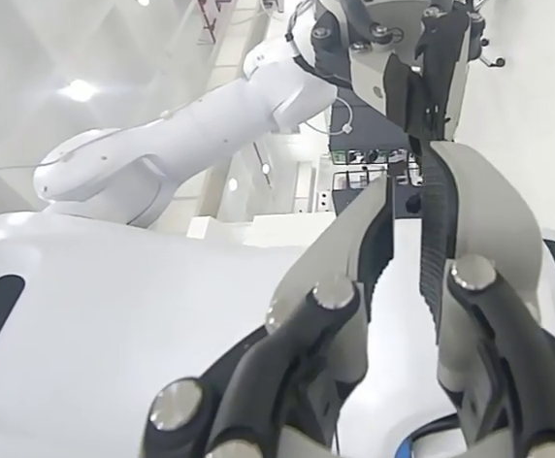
Report the depth value at the spot at (x=389, y=63). Roughly is fine. 17 centimetres
Tell me if the spot at (x=179, y=162) is nearer to the camera than 100 centimetres. Yep
Find the depth of the spot at (x=322, y=349). Roughly is fine. 8 centimetres
